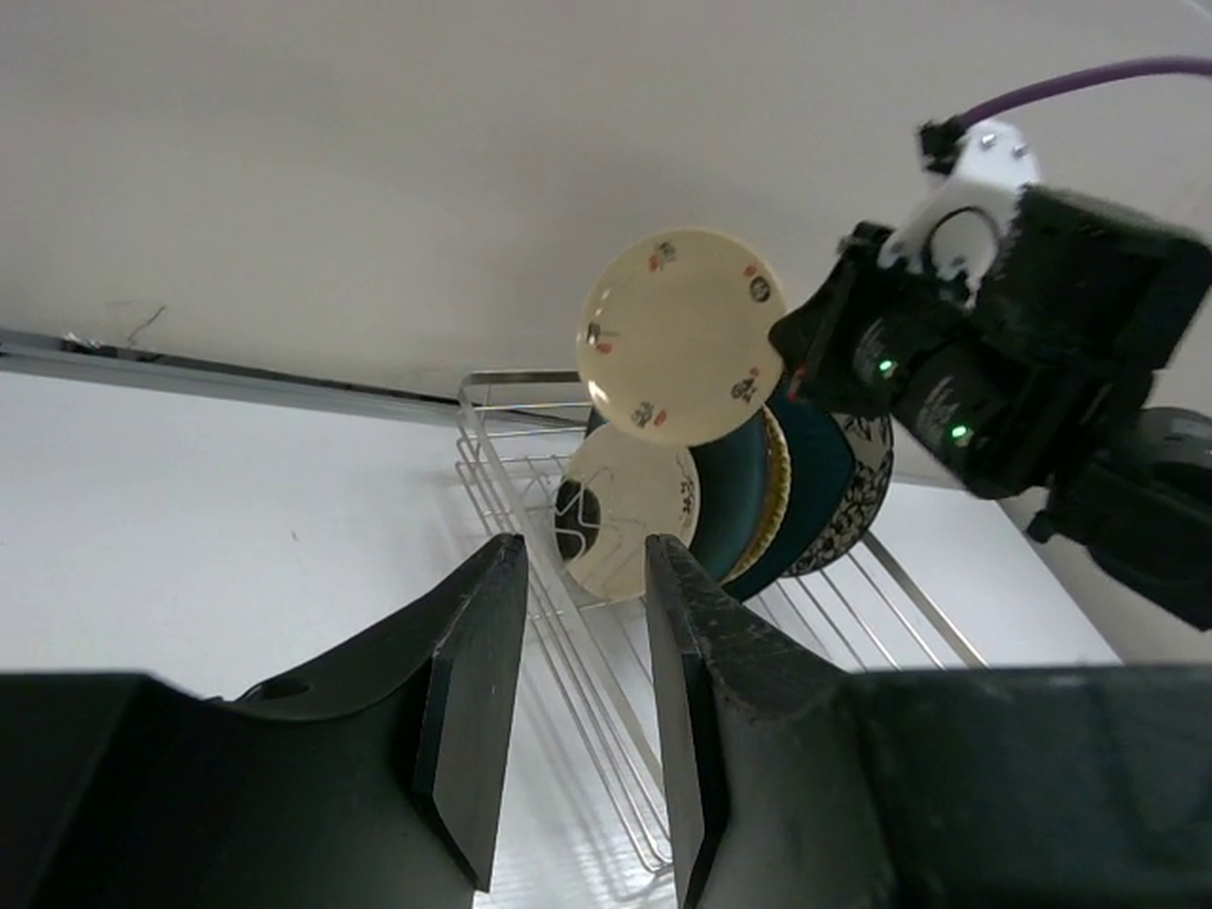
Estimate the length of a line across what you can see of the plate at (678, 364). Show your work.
Actual span: about 14.7 cm
Opposite edges: (673, 444), (686, 230)
Apparent span = sqrt((686 - 673)^2 + (444 - 230)^2) = 214 px
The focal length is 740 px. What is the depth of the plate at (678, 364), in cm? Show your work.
Depth = focal length * actual span / apparent span = 740 * 14.7 / 214 = 50.8 cm
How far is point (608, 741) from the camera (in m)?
0.528
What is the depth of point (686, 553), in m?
0.127
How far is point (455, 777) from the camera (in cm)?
8.8
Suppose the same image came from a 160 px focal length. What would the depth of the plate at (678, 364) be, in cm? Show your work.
Depth = focal length * actual span / apparent span = 160 * 14.7 / 214 = 11.0 cm
